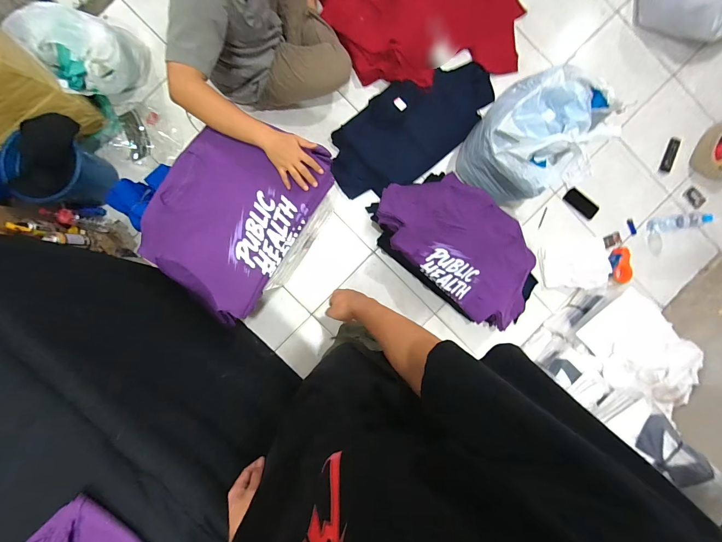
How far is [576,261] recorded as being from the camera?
1360 mm

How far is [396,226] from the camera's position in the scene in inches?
45.63

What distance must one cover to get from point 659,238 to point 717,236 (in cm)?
32.6

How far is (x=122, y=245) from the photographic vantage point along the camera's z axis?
1308 millimetres

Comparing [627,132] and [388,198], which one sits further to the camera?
[627,132]

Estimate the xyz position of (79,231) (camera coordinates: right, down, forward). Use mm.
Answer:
(-1160, -163, 1269)

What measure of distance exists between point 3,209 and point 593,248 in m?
2.41

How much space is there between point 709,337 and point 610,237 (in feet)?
1.57

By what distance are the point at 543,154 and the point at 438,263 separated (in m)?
0.50

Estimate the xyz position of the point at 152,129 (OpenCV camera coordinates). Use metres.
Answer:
(-0.870, -0.591, 1.287)

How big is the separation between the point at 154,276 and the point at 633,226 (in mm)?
1936

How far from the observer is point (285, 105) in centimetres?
129.2

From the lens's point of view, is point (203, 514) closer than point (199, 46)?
Yes

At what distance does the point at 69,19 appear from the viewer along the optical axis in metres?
1.17

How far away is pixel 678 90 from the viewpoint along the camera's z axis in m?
1.28

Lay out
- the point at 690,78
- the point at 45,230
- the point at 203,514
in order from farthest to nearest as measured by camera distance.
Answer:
the point at 690,78, the point at 45,230, the point at 203,514

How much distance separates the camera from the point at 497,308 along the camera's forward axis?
3.801 feet

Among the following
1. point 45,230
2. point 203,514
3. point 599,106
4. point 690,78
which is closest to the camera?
point 203,514

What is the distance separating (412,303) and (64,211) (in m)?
1.44

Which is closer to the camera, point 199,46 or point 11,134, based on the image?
point 199,46

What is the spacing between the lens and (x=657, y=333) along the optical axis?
3.620ft

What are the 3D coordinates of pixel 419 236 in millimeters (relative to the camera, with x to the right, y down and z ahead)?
(220, -128, 1150)

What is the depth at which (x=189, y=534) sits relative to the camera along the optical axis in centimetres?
56.3
